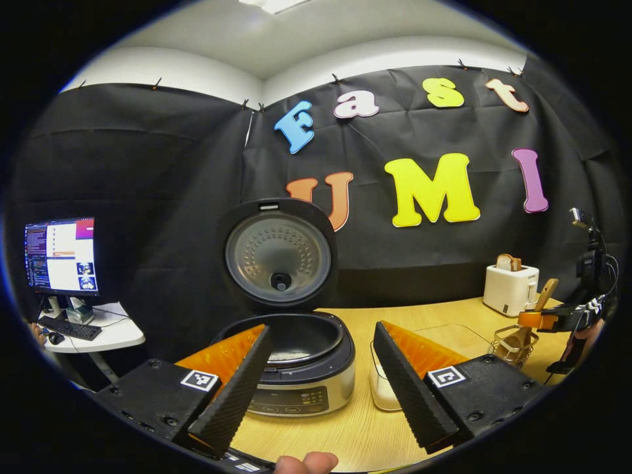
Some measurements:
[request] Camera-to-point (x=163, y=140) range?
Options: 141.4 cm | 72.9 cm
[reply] 72.9 cm
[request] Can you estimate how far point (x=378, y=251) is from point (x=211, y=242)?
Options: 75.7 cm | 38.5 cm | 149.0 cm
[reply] 75.7 cm
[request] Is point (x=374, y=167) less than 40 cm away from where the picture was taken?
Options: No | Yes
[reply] No
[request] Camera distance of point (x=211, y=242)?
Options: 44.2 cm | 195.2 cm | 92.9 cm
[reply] 92.9 cm
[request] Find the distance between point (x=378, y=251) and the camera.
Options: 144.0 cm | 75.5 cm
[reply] 75.5 cm
